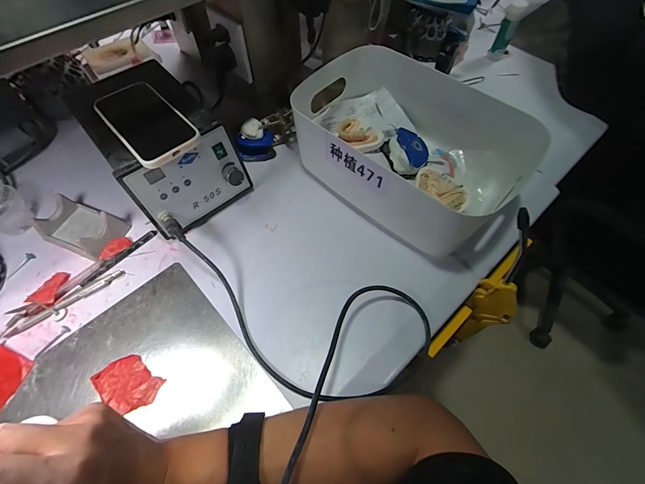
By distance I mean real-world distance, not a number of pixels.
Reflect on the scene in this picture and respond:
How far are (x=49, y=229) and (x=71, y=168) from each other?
0.133m

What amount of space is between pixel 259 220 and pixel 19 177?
394 millimetres

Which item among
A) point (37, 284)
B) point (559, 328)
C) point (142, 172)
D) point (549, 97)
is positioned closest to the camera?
point (142, 172)

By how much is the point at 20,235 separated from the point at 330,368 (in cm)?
46.8

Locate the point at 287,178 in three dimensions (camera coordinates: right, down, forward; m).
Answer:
(-0.055, -0.101, 0.495)

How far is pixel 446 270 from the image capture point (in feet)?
1.356

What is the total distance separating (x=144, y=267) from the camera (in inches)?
16.52

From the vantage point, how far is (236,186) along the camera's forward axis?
455mm

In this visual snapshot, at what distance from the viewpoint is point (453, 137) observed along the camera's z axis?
0.498 m

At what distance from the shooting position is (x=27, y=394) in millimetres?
345

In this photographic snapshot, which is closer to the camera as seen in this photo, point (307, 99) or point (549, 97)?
point (307, 99)

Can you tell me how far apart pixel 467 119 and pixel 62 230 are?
1.999 feet

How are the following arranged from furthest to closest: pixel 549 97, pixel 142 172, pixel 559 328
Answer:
pixel 559 328 → pixel 549 97 → pixel 142 172

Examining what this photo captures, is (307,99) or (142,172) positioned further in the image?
(307,99)

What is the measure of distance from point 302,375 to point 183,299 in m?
0.178

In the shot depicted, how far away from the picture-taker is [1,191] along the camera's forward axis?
45.3 cm

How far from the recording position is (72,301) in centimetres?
39.4

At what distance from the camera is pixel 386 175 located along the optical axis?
1.196 feet

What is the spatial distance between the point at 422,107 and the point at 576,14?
0.488 metres

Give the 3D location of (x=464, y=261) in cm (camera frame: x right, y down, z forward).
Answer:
(19.1, 2.6, 42.1)

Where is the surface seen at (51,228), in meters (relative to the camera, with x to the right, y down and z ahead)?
(-0.377, -0.019, 0.435)

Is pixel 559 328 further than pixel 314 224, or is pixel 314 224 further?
pixel 559 328

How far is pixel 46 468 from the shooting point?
0.189 m
